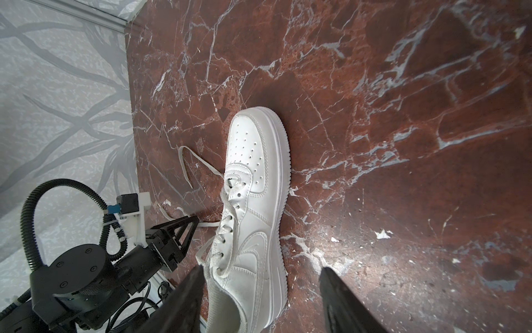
With respect to the sole at (278, 272), the fingertips show up on the left side of the frame.
The sideways direction that takes the gripper toward the white sneaker at (244, 266) is left.
